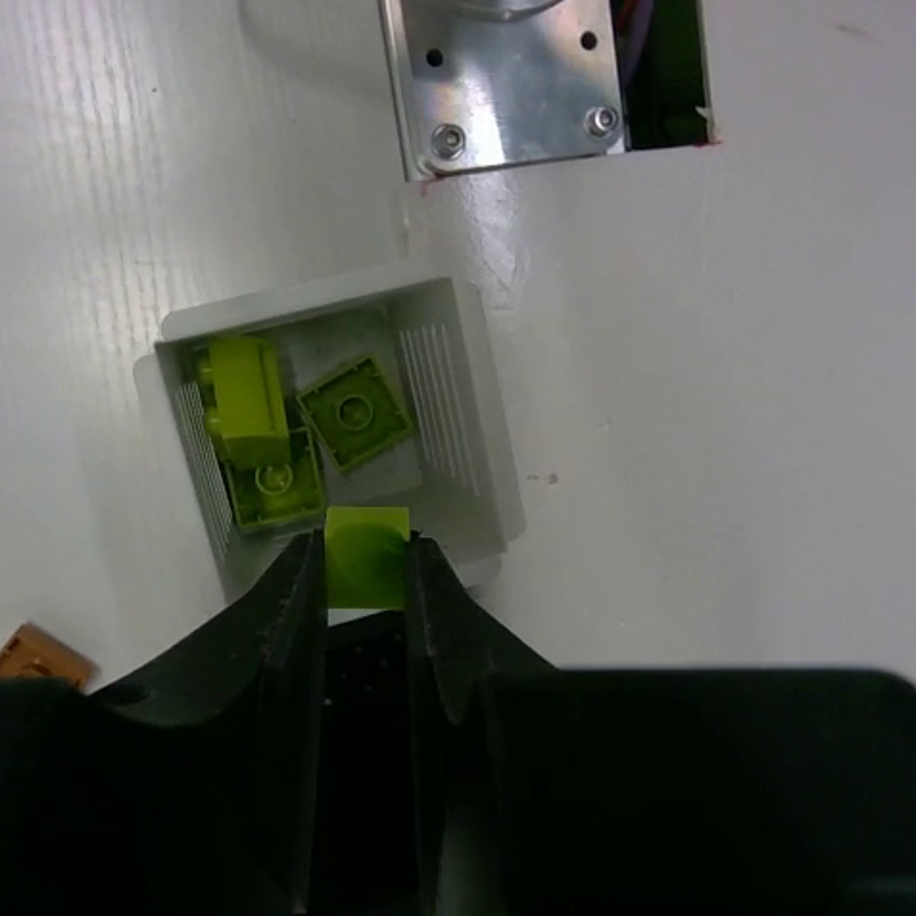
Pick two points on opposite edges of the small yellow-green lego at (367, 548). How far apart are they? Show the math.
Physical size ≈ 1.9 cm
Opposite edges: (367, 507), (367, 607)
Apparent size = 607 - 507 = 100 px
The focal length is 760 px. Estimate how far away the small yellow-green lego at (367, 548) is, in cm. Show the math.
Depth = focal length * physical size / apparent size = 760 * 1.9 / 100 = 14.4 cm
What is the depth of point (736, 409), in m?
0.316
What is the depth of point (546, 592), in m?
0.312
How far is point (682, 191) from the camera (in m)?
0.299
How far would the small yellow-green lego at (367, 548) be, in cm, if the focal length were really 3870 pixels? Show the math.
Depth = focal length * physical size / apparent size = 3870 * 1.9 / 100 = 73.5 cm
